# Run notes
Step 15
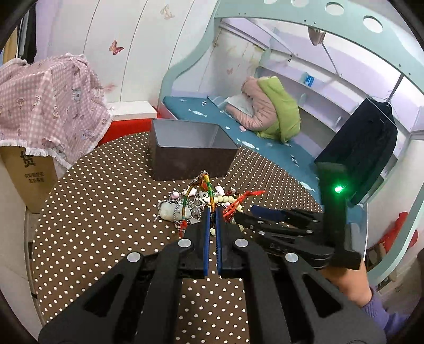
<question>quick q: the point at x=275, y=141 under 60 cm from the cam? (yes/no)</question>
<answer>no</answer>
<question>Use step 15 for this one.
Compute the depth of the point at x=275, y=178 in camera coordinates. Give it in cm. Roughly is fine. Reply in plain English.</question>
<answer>About 38 cm from the camera.</answer>
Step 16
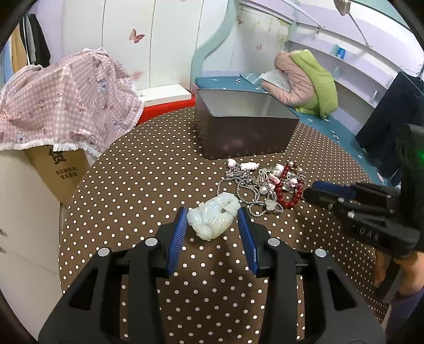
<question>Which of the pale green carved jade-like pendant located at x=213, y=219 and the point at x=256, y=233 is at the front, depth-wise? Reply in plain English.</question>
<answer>The point at x=256, y=233 is closest.</answer>
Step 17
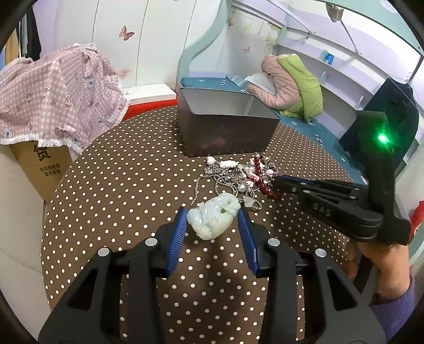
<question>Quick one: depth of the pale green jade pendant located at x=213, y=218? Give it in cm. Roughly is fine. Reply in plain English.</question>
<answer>Its depth is about 12 cm.</answer>
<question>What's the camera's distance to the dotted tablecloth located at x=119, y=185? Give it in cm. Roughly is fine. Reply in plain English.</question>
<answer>It's 17 cm away.</answer>
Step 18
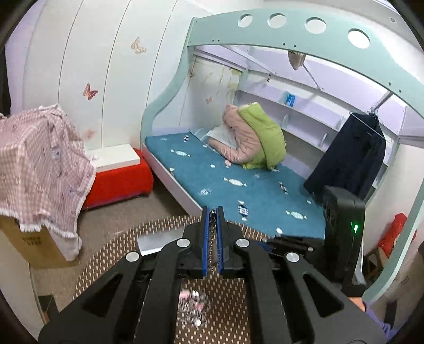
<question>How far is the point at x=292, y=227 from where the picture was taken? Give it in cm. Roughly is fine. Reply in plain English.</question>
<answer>Close to 87 cm.</answer>
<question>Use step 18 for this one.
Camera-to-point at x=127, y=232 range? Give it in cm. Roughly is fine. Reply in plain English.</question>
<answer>I'd estimate 33 cm.</answer>
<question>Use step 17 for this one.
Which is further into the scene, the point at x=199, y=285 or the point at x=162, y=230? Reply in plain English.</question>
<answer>Farther: the point at x=199, y=285</answer>
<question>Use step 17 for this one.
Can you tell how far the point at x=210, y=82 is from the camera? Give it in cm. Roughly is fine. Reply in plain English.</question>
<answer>The depth is 133 cm.</answer>
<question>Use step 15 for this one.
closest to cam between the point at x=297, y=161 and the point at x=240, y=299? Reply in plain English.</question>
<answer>The point at x=240, y=299 is nearer the lens.</answer>
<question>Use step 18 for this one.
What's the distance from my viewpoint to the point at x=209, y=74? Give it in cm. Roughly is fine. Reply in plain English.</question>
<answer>Estimated at 150 cm.</answer>
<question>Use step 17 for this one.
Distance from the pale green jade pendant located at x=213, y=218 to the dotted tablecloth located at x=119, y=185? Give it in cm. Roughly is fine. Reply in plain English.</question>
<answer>~12 cm</answer>
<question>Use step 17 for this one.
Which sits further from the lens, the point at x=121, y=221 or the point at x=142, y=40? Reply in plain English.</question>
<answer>The point at x=142, y=40 sits farther back.</answer>
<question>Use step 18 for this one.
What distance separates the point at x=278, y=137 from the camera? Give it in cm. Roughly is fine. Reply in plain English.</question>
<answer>Its depth is about 136 cm.</answer>
